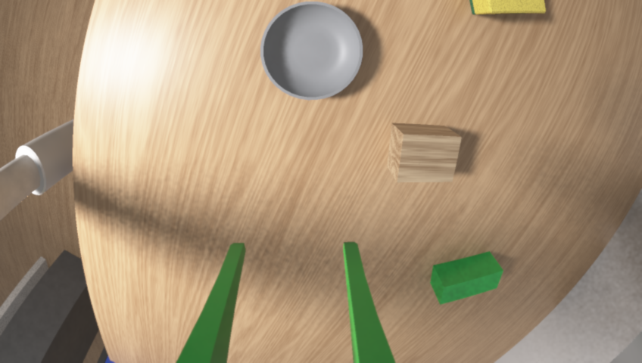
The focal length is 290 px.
Operator: For alignment with the block near (465, 277), what lateral step should the arm take? Reply in plain English.
Robot: Measured left/right from the fingertips, the block near (465, 277) sits 24.0 centimetres right.
Operator: Estimate the left/right move needed to align the gripper with the bowl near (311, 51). Reply in plain English.
Robot: Laterally, the bowl lies away from the gripper tips by 0.6 centimetres right.
Operator: Would a 10 centimetres advance of the TCP along its approach vector fall short of the bowl? (Y/N)
Robot: Y
Operator: What distance is the block near (422, 153) from the robot's fingertips? Reply in plain English.
Robot: The block near (422, 153) is located 22.5 centimetres from the end effector's fingertips.
Operator: Distance the end effector must still advance to draw level with the block near (465, 277)? Reply in plain English.
Robot: The forward offset of the block near (465, 277) from the gripper's fingertips along the gripper's axis is 16.7 centimetres.
